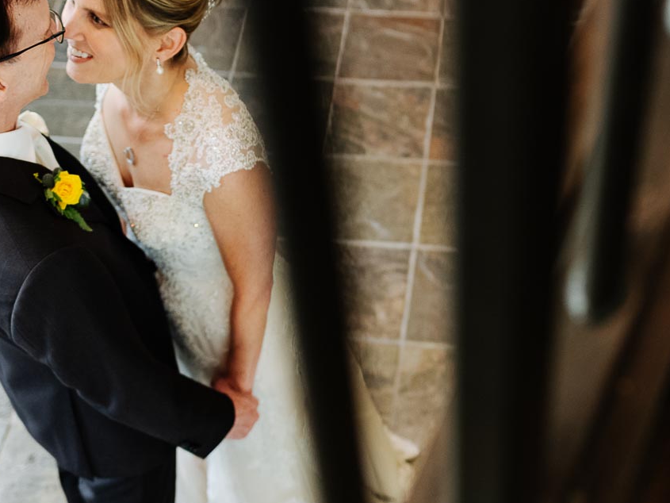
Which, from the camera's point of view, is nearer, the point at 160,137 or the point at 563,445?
the point at 563,445

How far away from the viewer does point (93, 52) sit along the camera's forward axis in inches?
74.0

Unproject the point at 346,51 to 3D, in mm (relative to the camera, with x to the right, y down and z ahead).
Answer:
(38, -684, 3855)

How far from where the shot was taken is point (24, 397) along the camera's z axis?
2.07 meters

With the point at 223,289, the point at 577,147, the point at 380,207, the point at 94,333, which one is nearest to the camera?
the point at 577,147

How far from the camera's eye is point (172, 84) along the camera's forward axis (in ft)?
6.47

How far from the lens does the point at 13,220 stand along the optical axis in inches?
66.5

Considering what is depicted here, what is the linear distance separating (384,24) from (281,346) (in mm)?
1960

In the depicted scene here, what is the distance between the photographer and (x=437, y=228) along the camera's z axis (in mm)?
3481

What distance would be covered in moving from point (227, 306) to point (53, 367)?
18.8 inches

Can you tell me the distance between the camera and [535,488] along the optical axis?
810mm

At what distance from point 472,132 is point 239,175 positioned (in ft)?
4.94

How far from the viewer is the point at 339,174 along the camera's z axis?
0.41m

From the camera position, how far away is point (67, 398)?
79.9 inches

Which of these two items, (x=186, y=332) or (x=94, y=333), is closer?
(x=94, y=333)

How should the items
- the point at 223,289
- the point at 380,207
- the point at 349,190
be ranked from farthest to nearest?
the point at 380,207 > the point at 223,289 > the point at 349,190

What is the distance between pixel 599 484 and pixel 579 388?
0.32ft

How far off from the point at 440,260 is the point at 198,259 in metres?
1.46

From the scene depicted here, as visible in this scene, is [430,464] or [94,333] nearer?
[430,464]

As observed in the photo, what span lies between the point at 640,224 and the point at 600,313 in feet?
0.51

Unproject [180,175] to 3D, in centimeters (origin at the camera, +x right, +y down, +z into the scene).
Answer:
(-28, -14, 200)

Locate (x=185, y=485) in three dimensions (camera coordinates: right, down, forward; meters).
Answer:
(-0.36, 0.56, 2.72)

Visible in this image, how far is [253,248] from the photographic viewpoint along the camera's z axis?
2069 millimetres
